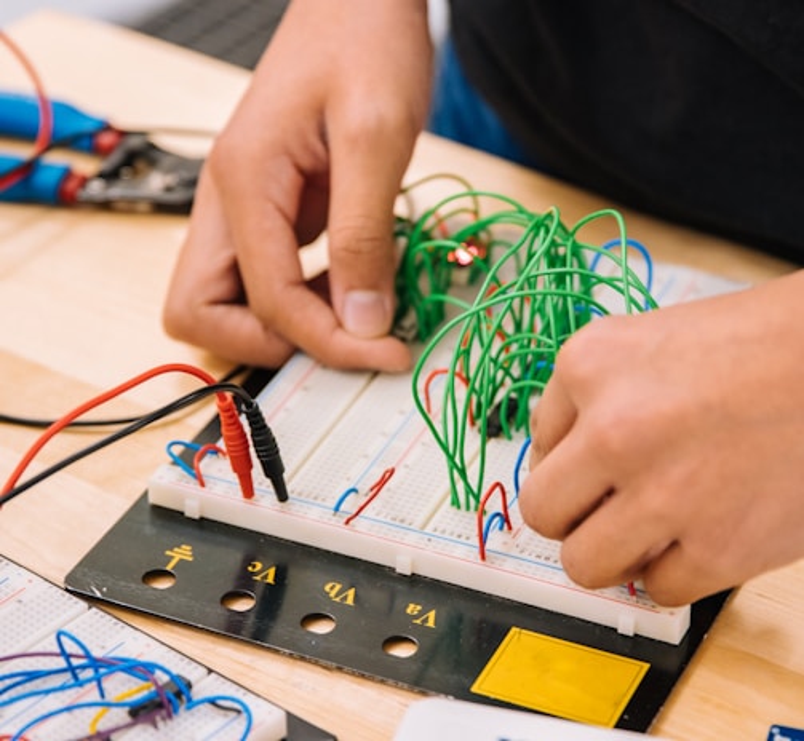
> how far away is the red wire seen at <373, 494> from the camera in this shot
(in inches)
The camera is 23.6 inches from the red wire seen at <373, 494>.
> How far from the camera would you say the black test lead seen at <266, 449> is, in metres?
Roughly 0.591 metres from the viewpoint.
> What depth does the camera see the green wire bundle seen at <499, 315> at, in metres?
0.603 metres from the camera.
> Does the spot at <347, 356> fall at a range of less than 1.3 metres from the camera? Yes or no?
yes
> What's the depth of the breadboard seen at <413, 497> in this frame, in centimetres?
Roughly 60.0 centimetres.
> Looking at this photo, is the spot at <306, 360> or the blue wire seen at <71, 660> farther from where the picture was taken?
The spot at <306, 360>, I'd say.
